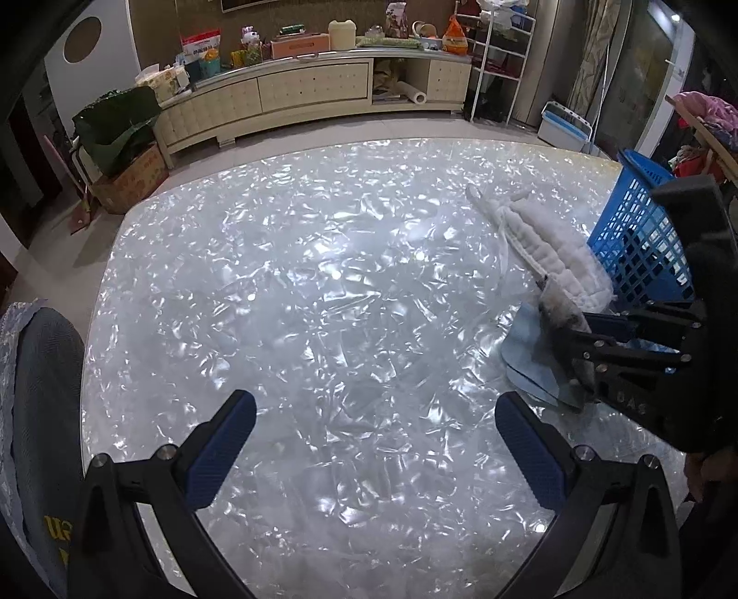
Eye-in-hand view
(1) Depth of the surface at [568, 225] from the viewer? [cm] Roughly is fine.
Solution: 25
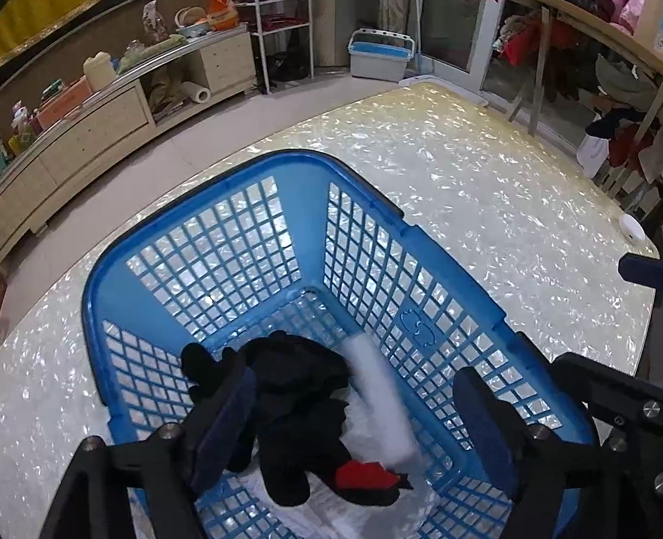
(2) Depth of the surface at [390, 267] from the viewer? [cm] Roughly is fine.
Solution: 19
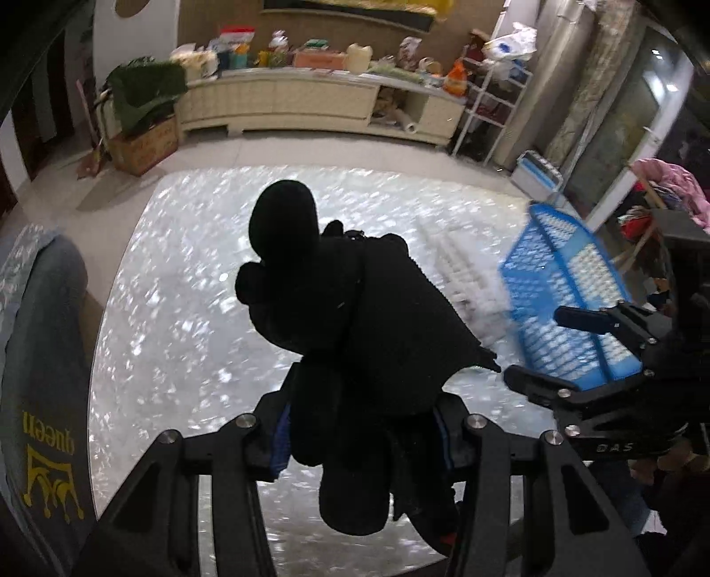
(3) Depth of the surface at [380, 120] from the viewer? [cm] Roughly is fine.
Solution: 147
